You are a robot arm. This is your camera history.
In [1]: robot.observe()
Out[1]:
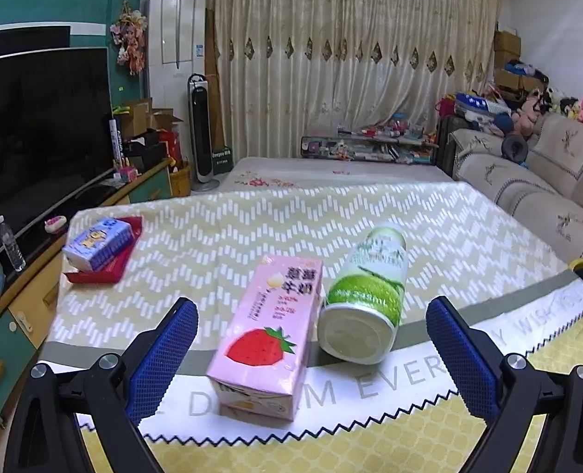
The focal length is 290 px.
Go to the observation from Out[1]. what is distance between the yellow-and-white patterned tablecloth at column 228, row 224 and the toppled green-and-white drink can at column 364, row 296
8 in.

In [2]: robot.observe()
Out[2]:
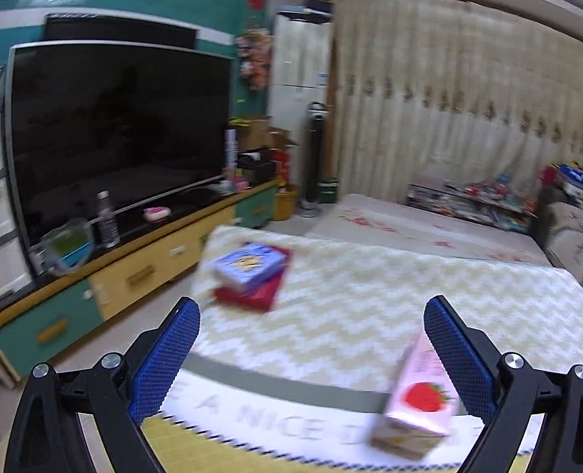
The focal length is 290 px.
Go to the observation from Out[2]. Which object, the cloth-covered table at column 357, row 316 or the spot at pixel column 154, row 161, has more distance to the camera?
The spot at pixel column 154, row 161.

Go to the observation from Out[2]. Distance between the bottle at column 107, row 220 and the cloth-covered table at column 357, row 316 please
44 in.

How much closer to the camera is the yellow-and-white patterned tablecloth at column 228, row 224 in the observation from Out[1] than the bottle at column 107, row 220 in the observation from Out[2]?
27 in.

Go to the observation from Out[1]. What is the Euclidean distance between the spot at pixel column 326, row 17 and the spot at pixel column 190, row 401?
116 in.

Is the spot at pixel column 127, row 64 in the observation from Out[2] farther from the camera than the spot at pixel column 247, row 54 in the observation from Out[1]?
No.

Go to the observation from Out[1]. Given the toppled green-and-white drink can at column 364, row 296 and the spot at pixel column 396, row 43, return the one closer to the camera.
The toppled green-and-white drink can at column 364, row 296.

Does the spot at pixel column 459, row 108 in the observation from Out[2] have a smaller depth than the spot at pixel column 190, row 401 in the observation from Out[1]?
No.

